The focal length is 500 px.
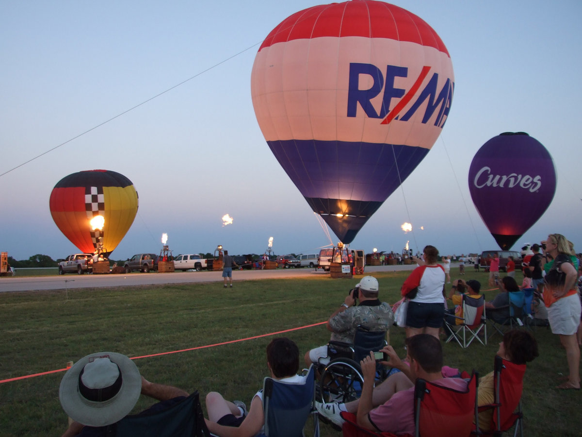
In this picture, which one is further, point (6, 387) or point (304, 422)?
point (6, 387)

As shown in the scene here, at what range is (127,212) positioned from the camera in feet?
125

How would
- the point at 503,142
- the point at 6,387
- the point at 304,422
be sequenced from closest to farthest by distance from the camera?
the point at 304,422, the point at 6,387, the point at 503,142

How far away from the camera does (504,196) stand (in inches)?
1160

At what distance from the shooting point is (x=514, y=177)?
2911cm

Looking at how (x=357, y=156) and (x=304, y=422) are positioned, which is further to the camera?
(x=357, y=156)

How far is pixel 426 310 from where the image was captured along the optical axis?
654cm

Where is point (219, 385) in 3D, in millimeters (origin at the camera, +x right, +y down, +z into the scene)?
(-793, 1851, 5555)

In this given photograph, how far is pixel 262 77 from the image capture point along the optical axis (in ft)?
66.9

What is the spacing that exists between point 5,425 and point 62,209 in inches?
1374

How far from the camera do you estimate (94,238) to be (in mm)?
36812

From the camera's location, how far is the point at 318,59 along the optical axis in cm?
1862

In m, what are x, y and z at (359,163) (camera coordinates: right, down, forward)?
(2.72, -2.16, 19.86)

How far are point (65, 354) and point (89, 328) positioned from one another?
221 cm

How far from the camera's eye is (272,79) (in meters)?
19.9

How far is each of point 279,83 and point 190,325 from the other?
40.9 ft

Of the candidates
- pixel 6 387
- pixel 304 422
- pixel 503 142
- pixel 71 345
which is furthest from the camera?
pixel 503 142

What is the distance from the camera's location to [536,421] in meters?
4.74

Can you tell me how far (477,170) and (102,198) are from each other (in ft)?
84.7

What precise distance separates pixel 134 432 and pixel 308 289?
15.2 metres

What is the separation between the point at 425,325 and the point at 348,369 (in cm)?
251

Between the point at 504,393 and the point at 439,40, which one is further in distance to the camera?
the point at 439,40

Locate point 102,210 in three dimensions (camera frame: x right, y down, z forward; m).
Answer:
(-13.67, -0.62, 36.38)
